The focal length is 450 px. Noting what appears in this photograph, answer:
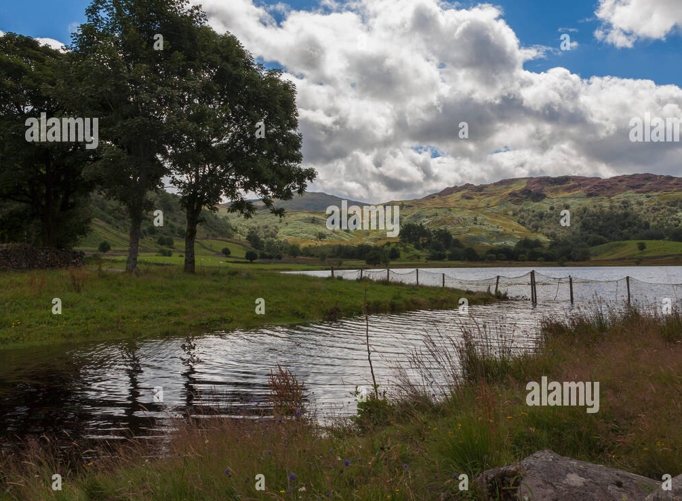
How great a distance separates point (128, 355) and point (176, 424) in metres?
8.27

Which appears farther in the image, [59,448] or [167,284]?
[167,284]

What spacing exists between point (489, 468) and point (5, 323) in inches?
726

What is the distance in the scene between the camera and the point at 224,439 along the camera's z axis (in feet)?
16.3

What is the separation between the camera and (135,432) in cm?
750

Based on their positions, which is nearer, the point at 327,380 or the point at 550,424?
the point at 550,424

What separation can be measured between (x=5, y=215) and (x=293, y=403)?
37.5 meters

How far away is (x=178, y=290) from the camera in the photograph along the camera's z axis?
78.5ft

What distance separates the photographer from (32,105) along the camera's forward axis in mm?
30076

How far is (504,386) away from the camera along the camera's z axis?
7102mm

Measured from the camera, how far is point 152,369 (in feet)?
39.7

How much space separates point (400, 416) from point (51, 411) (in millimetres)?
6752

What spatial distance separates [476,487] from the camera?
12.6ft

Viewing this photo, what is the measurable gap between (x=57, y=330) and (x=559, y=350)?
16767 mm

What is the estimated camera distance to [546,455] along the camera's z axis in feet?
13.1

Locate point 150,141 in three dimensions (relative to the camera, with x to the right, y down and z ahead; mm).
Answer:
(-10916, -6304, 26302)

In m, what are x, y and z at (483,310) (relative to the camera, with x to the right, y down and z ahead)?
(8.58, 3.62, 26.43)

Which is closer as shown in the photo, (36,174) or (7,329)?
(7,329)

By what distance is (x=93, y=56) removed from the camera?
2490 centimetres

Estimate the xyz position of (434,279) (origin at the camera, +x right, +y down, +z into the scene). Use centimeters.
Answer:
(1184, 372, 5535)

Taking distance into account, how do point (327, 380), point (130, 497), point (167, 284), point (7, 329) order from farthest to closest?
point (167, 284)
point (7, 329)
point (327, 380)
point (130, 497)

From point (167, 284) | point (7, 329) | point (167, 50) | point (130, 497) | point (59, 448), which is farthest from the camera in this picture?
point (167, 50)

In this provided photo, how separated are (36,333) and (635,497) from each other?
60.4 ft
